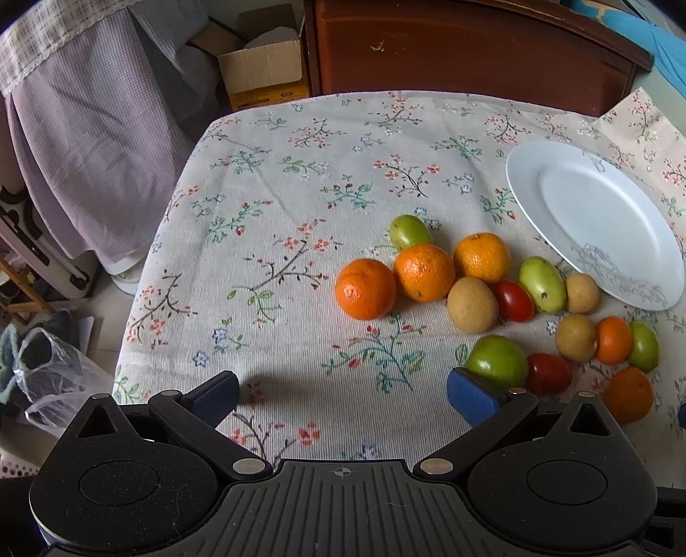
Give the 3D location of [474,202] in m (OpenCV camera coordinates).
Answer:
(0.097, -0.070, 0.217)

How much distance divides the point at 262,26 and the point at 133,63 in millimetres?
375

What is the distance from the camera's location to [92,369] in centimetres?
37.5

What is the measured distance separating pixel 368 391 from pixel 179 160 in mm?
438

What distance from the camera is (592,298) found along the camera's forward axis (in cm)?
14.9

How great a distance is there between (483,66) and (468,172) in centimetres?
17.5

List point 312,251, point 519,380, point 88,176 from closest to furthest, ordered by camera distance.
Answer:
point 519,380
point 312,251
point 88,176

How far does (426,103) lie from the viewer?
302 millimetres

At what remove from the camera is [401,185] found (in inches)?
9.24

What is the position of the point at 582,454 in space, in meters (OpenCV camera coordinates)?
(0.056, 0.037, 0.053)

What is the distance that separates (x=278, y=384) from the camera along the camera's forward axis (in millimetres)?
154

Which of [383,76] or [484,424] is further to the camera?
[383,76]

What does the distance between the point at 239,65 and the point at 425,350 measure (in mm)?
458

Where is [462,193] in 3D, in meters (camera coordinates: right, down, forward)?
(0.089, -0.078, 0.222)

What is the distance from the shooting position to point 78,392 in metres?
0.32

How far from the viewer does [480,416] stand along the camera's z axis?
0.10m

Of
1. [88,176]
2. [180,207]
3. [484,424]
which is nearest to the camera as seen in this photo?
[484,424]

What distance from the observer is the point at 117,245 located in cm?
42.4

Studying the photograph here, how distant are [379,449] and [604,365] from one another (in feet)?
0.48

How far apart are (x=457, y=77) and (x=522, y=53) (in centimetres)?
9.1

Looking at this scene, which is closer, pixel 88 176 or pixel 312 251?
pixel 312 251

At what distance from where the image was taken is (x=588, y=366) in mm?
147

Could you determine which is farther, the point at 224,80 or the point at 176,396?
the point at 224,80
